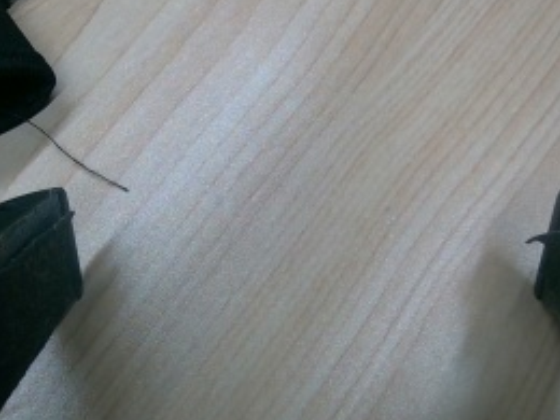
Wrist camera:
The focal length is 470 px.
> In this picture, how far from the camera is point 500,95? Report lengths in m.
That's 0.115 m.
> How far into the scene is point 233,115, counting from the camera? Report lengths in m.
Around 0.111 m.
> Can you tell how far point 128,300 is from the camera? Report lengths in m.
Around 0.093 m.
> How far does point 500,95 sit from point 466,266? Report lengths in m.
Around 0.046 m, point to point.
